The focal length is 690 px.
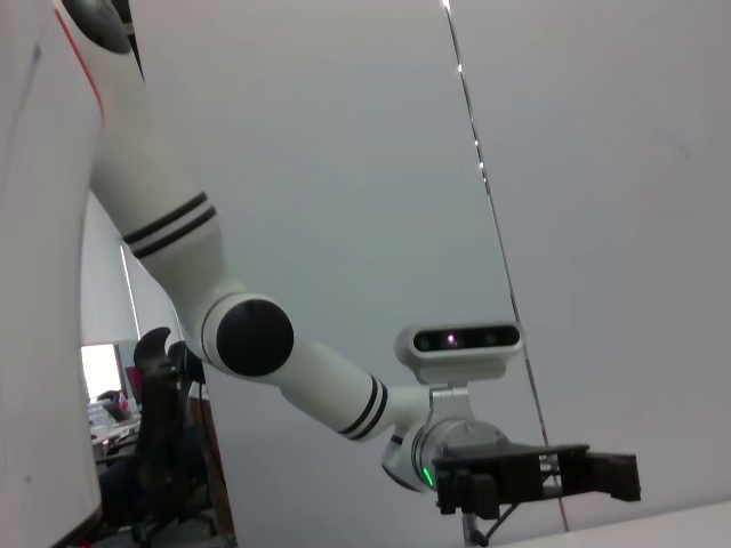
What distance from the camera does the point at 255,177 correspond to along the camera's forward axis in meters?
0.787

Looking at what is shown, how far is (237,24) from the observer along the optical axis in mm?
791

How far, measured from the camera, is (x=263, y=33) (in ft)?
2.600

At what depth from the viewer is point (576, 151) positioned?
808 millimetres

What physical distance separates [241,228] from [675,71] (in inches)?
21.08

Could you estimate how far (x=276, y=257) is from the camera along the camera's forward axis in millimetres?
785

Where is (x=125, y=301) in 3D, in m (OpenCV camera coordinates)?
(-1.065, 0.113, 2.987)

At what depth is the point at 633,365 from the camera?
2.639 ft

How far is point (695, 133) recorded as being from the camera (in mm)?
813

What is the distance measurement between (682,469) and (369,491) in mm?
361

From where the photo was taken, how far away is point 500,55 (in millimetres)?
805

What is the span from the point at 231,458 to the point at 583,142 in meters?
0.540

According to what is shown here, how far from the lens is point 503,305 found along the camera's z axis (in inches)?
31.37

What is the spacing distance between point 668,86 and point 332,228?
1.395 ft

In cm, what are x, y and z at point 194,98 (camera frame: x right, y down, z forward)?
(-20.2, -20.0, 78.7)

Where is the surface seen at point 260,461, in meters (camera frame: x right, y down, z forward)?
(-0.126, 0.208, 0.776)

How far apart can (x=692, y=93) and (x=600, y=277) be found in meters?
0.242

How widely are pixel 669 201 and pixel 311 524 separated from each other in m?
0.552
